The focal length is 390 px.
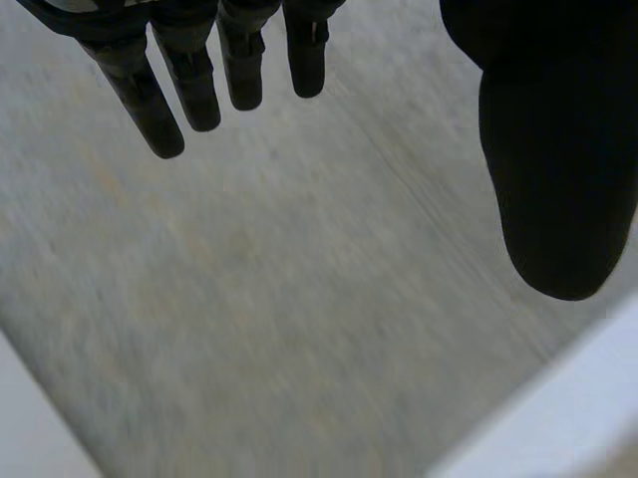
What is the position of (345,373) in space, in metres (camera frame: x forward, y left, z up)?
(0.538, -0.035, -0.181)

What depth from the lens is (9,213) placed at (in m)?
0.53

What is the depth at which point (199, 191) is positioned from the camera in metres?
0.55

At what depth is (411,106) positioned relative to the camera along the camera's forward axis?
0.59m

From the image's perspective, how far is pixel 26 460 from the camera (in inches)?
16.96

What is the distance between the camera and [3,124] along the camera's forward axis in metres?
0.54

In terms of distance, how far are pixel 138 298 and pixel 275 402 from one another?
235 mm

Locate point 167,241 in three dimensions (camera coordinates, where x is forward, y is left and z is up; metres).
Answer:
(0.541, 0.210, 0.001)

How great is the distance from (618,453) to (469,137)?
42.3 centimetres

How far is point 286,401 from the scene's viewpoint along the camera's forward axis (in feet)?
1.74

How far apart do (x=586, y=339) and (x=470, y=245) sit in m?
0.21

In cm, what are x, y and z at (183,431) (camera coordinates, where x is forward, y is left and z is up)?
(51.7, 18.1, -25.2)

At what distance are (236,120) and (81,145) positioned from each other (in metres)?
0.22

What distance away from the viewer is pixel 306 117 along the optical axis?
57.3 centimetres

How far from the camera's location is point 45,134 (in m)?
0.55

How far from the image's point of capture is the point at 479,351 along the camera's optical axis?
0.55m

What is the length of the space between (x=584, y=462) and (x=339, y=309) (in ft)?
1.02

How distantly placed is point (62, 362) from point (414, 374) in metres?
0.47
